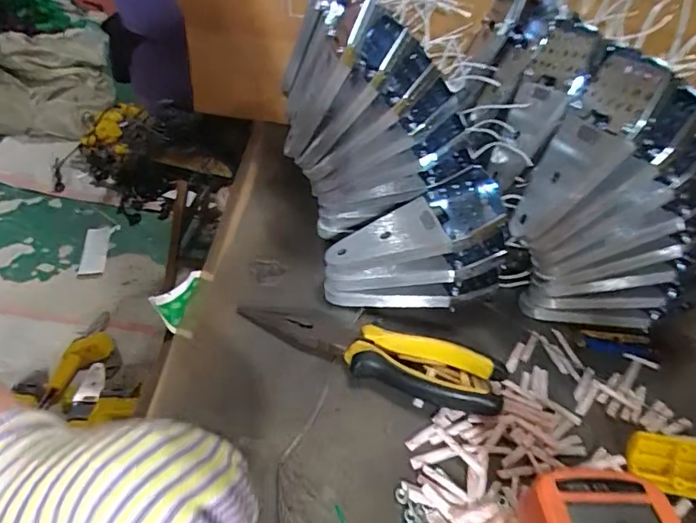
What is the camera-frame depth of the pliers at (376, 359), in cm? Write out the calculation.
Opposite edges: (237, 310), (500, 382)
True size parallel to the image plane: about 19.2 cm
Size in pixels = sqrt((500 - 237)^2 + (382 - 310)^2) = 273 px
Focal length: about 480 px
Distance = focal length * true size / size in pixels = 480 * 19.2 / 273 = 33.8 cm
